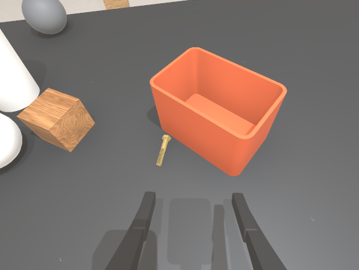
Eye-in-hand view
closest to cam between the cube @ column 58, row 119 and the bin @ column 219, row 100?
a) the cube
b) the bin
a) the cube
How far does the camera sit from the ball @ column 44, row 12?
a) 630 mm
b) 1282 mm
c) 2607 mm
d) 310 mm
d) 310 mm
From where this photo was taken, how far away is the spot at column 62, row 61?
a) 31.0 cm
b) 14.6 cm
a) 31.0 cm
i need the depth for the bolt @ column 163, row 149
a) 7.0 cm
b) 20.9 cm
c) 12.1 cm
b) 20.9 cm
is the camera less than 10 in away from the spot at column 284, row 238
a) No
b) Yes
b) Yes
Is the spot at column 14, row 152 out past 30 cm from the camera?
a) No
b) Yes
a) No
